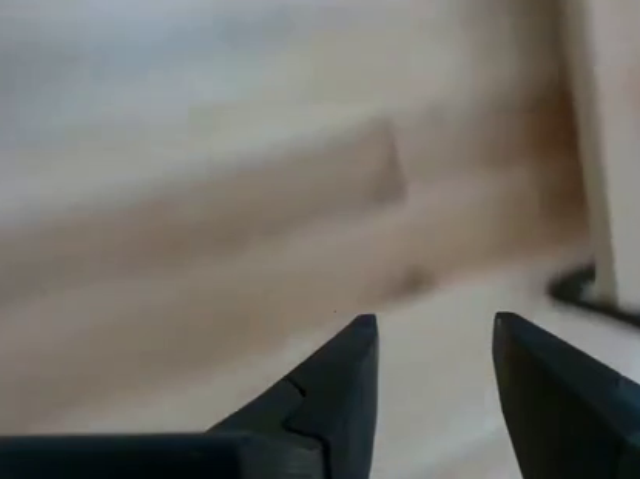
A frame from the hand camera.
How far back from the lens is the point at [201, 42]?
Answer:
18.6 cm
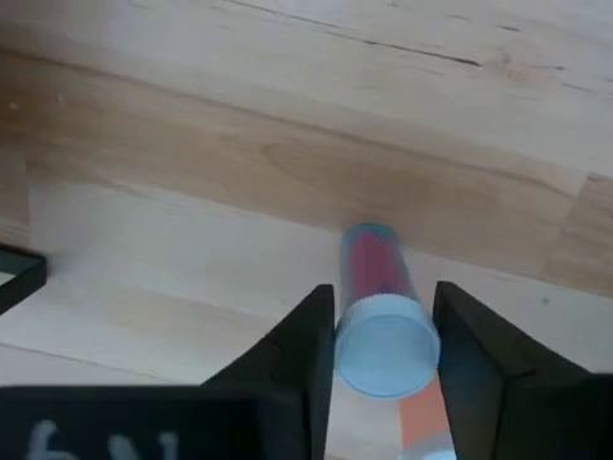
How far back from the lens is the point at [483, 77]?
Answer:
12.7 cm
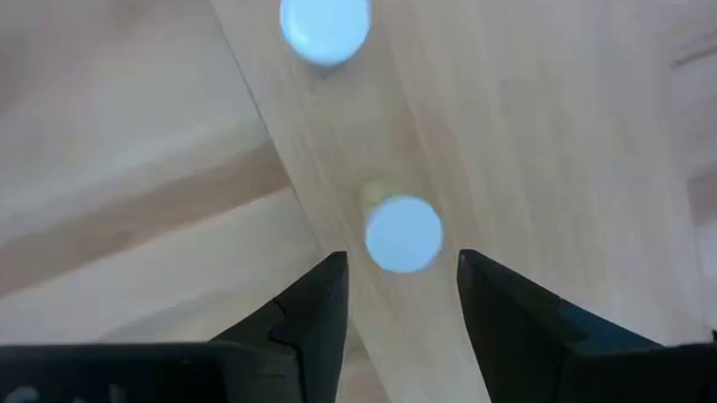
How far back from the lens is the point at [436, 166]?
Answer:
18.7 cm
